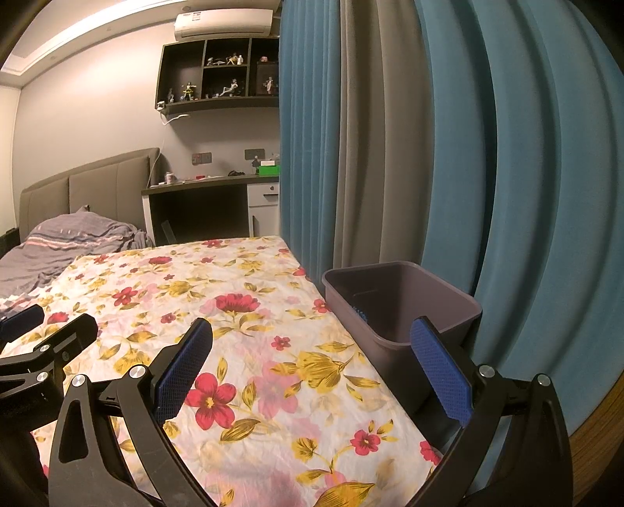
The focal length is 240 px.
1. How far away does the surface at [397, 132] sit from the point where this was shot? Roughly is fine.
17 inches
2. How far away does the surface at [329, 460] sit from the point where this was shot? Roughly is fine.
6 inches
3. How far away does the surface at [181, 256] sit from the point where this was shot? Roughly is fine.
25 inches
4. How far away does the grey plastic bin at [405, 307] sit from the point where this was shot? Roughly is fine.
21 inches
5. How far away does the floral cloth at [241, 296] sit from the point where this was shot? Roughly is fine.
17 inches
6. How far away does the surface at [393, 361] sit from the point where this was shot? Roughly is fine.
11 inches
